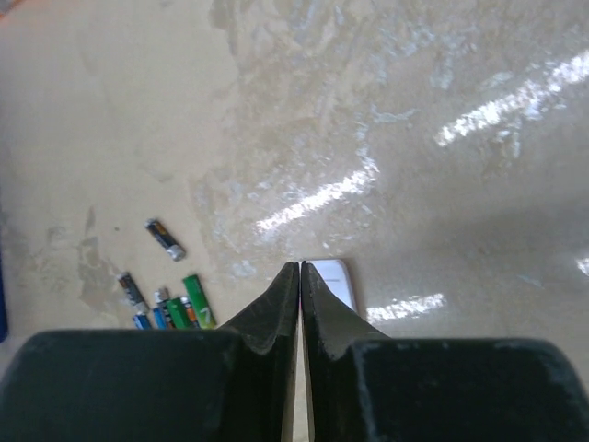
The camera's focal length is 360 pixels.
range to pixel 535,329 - 154 millimetres
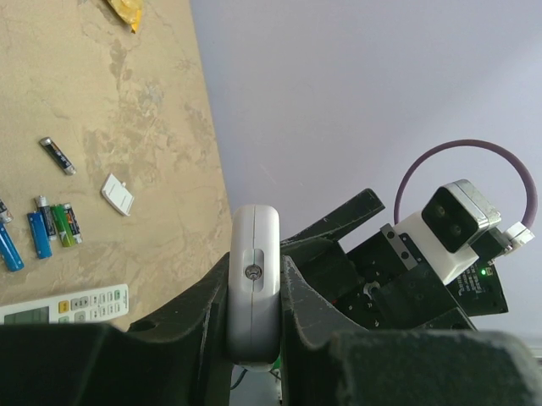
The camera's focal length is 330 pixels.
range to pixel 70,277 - 329 millimetres
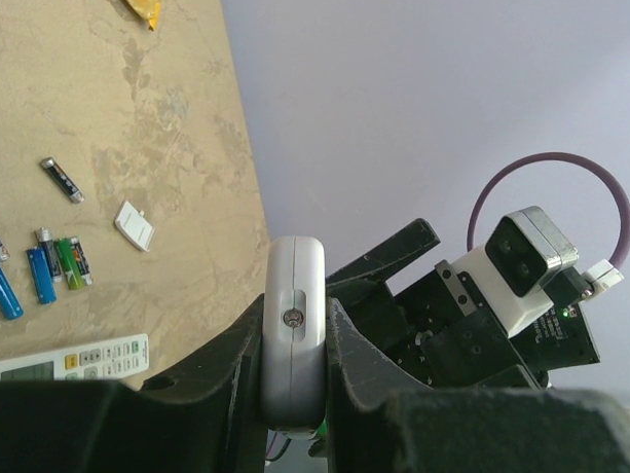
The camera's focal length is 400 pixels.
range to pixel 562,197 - 673 millimetres
